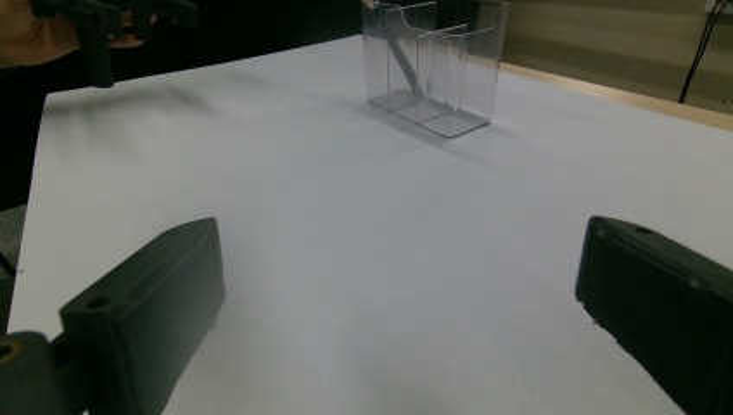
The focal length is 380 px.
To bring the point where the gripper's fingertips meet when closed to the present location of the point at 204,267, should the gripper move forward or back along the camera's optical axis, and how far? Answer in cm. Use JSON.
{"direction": "back", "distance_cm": 3.7}

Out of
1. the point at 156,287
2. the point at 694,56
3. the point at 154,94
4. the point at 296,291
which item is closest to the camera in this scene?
the point at 156,287

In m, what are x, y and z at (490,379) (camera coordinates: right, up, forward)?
(0.050, -0.069, 0.150)

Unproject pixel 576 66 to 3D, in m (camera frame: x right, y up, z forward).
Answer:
(0.762, 0.508, 1.351)

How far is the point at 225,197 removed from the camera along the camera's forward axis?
0.896 feet

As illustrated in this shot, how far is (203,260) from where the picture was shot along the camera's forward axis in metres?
0.073

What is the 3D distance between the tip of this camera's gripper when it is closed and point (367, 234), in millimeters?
118

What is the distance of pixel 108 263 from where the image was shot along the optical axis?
223 millimetres

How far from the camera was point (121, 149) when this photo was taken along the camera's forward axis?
34.9cm

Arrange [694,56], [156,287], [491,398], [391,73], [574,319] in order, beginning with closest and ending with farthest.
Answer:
[156,287], [491,398], [574,319], [391,73], [694,56]

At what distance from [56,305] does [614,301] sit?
0.250 m

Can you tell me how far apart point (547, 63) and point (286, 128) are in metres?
1.394

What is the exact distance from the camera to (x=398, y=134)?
0.342 meters

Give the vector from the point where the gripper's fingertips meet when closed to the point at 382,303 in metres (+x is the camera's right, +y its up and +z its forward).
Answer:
(0.000, -0.041, 0.073)

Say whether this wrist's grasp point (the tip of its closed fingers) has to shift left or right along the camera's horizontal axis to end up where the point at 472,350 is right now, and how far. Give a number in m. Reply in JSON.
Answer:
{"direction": "right", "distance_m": 0.037}

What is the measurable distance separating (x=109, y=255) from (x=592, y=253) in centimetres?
25.4

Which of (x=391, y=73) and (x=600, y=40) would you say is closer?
(x=391, y=73)

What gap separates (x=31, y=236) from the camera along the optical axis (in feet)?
0.813

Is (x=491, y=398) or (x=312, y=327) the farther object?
(x=312, y=327)

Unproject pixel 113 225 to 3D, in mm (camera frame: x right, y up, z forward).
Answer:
(-172, -13, 254)

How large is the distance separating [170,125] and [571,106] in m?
0.409

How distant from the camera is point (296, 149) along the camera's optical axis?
1.081ft

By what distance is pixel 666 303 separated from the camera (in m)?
0.064

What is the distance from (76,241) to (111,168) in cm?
10.1

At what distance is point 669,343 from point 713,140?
33.5 cm

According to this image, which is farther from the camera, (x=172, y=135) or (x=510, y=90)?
(x=510, y=90)

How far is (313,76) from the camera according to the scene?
499 millimetres
